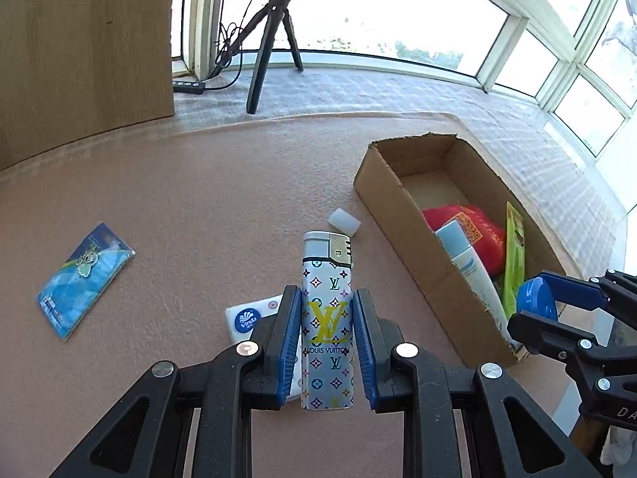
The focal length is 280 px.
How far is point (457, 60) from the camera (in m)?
0.730
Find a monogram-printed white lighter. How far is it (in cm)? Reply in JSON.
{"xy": [326, 263], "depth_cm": 12.9}
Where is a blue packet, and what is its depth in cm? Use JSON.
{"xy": [102, 254], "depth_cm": 19.7}
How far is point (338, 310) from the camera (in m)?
0.119
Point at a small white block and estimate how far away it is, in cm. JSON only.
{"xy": [339, 219], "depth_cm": 28.5}
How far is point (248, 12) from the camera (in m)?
0.344
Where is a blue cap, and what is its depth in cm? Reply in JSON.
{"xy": [453, 240], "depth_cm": 23.8}
